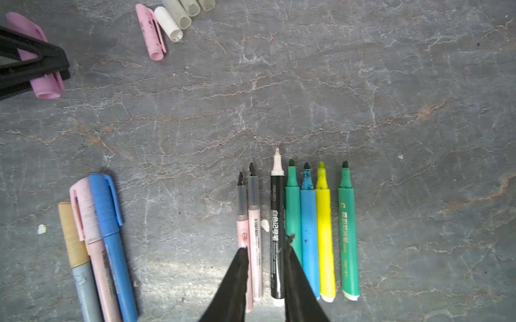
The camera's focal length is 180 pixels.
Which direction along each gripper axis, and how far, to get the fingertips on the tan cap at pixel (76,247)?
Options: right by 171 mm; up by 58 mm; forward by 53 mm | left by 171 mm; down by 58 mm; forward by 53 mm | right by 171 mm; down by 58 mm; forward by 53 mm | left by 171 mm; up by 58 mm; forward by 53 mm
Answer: left by 171 mm; down by 58 mm; forward by 53 mm
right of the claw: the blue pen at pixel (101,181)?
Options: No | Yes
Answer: No
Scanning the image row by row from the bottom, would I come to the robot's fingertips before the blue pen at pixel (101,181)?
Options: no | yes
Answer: yes
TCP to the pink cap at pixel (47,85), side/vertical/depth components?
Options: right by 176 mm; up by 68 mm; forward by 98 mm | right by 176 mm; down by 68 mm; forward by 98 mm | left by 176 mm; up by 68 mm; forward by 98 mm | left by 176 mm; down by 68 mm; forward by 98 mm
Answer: left by 176 mm; up by 68 mm; forward by 98 mm
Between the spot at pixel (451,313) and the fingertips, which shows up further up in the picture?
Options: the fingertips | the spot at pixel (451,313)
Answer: the fingertips
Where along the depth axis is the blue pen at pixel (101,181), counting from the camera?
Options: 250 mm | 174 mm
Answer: 174 mm
